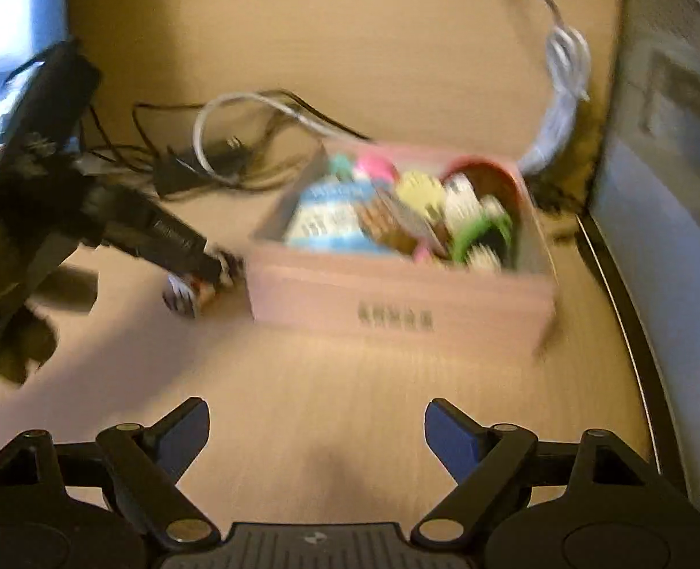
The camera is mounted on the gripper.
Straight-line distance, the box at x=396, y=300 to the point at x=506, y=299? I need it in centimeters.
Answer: In the real scene, the box at x=396, y=300 and the point at x=506, y=299 are separated by 6.9 centimeters, point to point.
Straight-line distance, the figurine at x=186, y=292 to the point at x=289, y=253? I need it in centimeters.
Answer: In the real scene, the figurine at x=186, y=292 and the point at x=289, y=253 are separated by 9.4 centimeters, point to point.
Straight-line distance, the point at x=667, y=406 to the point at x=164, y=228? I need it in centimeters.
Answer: In the real scene, the point at x=667, y=406 and the point at x=164, y=228 are separated by 31.5 centimeters, point to point.
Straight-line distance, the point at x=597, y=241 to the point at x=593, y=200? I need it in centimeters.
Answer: In the real scene, the point at x=597, y=241 and the point at x=593, y=200 are separated by 5.0 centimeters, point to point.
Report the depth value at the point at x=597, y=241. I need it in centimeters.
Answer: The camera is separated from the point at x=597, y=241 by 35.3 centimeters.
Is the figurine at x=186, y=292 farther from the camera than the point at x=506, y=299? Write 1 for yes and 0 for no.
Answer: 1
